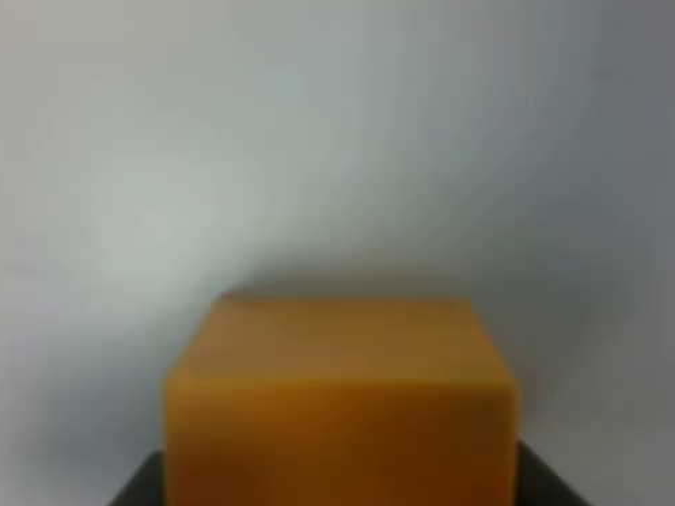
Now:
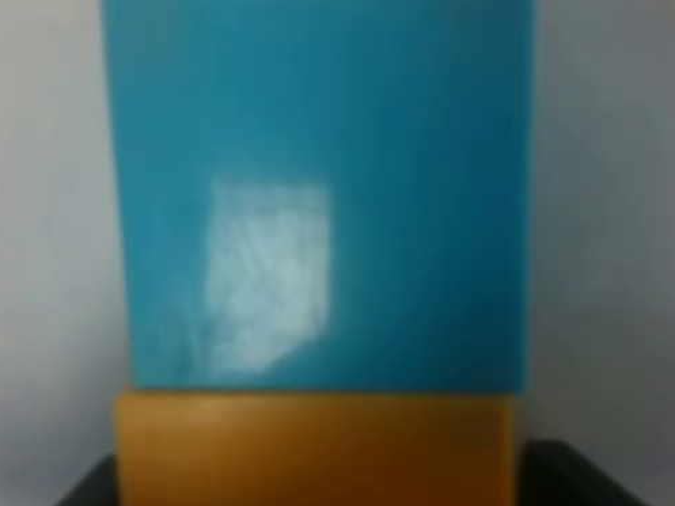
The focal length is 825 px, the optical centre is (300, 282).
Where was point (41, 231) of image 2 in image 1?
out of view
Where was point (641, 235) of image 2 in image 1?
out of view
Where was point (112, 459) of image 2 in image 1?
on the gripper
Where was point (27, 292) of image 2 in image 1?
out of view
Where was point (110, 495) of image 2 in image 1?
on the gripper
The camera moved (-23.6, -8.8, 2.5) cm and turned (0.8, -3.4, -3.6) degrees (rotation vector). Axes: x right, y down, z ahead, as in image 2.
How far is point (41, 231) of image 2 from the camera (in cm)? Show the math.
Match in image 1: out of view, so can't triangulate
Depth by eye ≈ 12.2 cm
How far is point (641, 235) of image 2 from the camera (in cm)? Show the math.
Match in image 1: out of view, so can't triangulate
Depth by eye ≈ 11.1 cm
